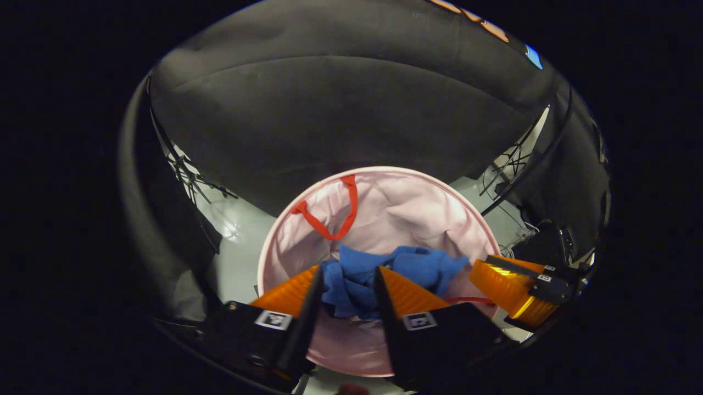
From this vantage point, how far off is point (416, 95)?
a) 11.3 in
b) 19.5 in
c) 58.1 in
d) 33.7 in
a)
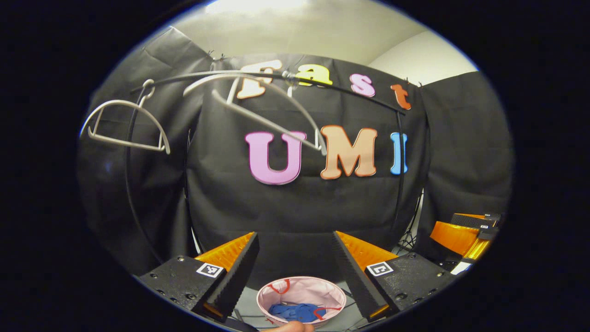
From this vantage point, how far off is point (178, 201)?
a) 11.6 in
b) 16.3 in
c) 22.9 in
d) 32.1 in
c)
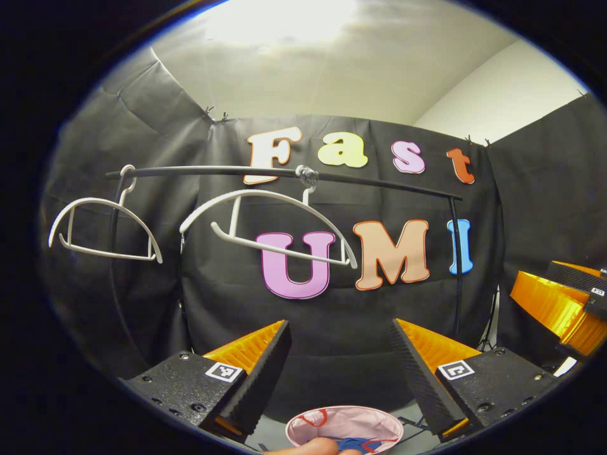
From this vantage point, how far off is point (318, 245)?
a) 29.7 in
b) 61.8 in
a)
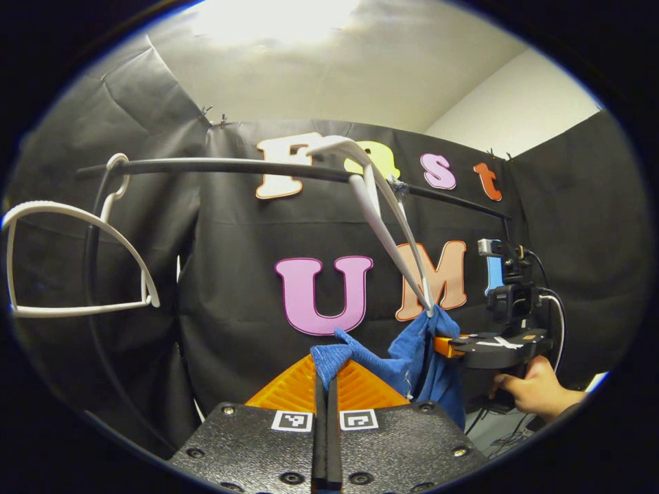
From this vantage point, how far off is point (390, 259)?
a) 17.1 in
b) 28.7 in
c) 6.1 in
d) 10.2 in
b)
